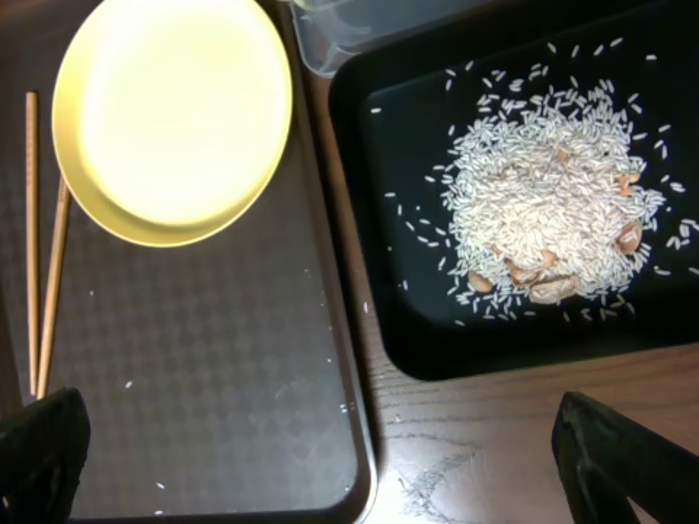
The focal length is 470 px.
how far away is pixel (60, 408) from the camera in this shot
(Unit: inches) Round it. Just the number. 3
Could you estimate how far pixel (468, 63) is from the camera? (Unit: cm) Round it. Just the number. 29
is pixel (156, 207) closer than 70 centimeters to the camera yes
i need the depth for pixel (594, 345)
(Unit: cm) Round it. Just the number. 28
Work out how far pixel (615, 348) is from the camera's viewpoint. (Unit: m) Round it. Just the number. 0.27
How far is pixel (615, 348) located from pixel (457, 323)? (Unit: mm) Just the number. 85
